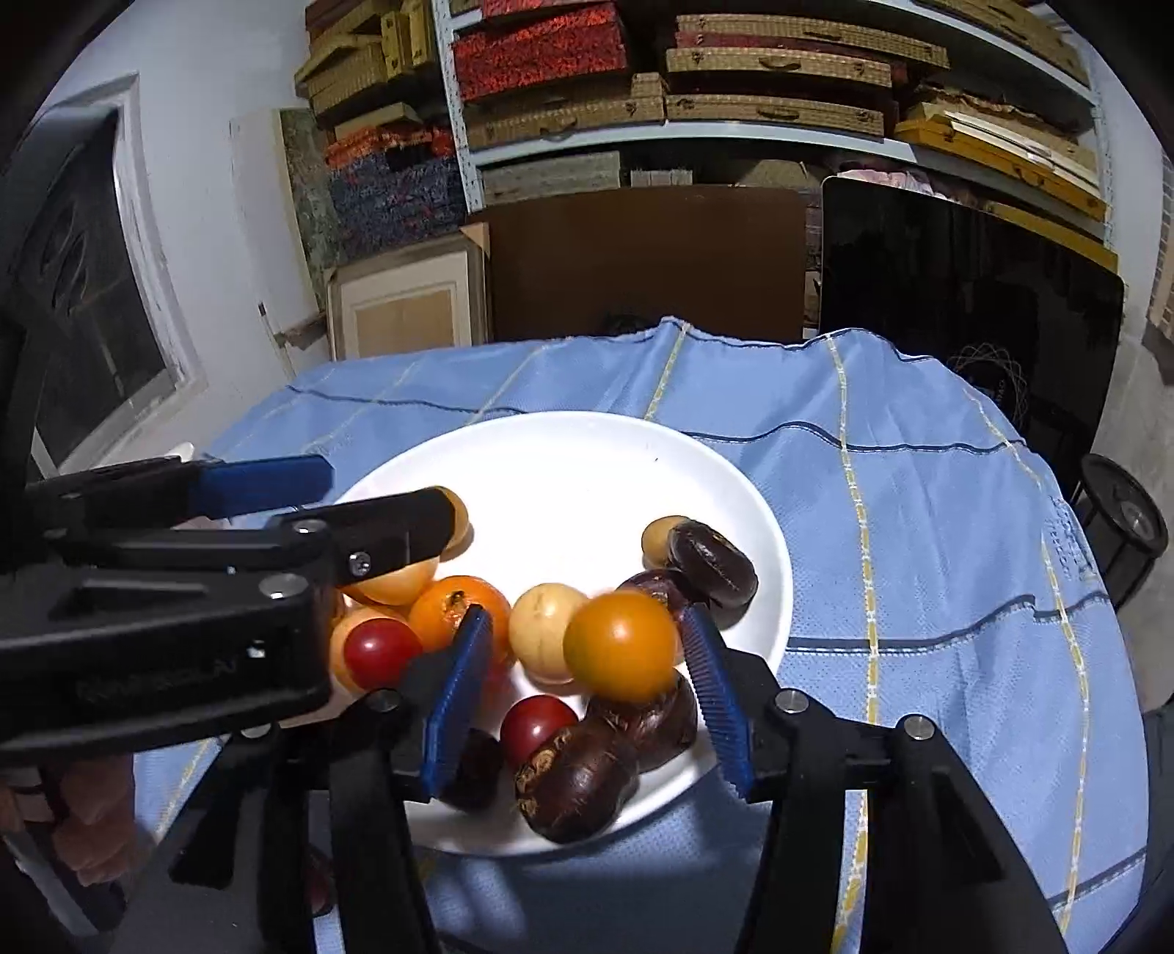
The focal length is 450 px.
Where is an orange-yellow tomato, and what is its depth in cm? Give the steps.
Position in the image: (622, 646)
Edge pixels: (608, 699), (637, 589)
Apparent size = √((637 − 608)² + (699 − 589)²) = 114 px
Physical size ≈ 3.6 cm
Distance from the camera = focal length × physical size / apparent size = 450 × 3.6 / 114 = 14.2 cm
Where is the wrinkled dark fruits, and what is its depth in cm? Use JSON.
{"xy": [580, 786], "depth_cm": 10.3}
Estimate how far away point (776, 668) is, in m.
0.142
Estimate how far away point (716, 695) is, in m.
0.084
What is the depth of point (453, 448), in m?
0.289
